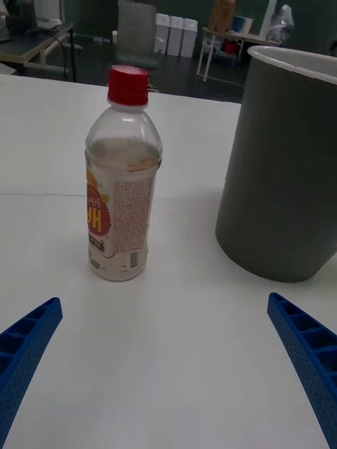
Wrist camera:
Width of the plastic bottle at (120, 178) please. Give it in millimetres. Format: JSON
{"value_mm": 61}
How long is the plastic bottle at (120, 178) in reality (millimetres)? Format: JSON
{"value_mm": 212}
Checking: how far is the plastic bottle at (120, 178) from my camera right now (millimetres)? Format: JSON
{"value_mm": 230}
